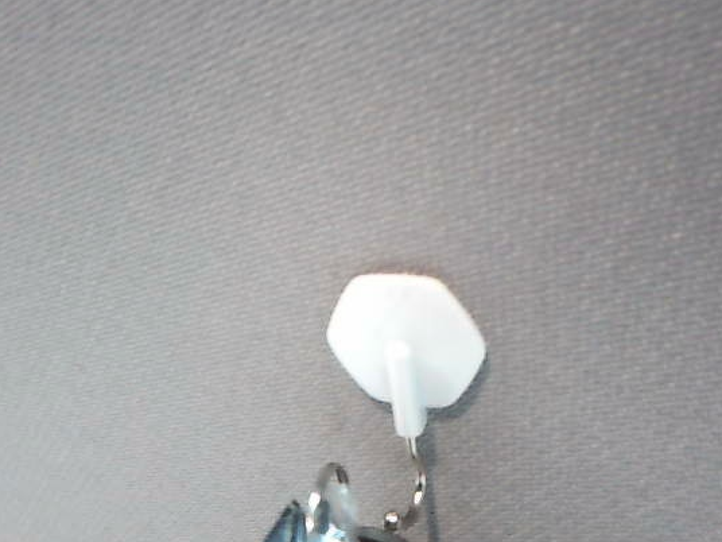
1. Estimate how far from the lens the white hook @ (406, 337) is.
About 4.6 in
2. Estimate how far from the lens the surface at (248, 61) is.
About 4.2 in
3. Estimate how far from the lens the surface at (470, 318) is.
About 4.5 in
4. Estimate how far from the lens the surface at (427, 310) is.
About 4.5 in
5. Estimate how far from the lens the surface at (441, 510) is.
About 5.5 in
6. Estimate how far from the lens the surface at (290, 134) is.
About 4.3 in
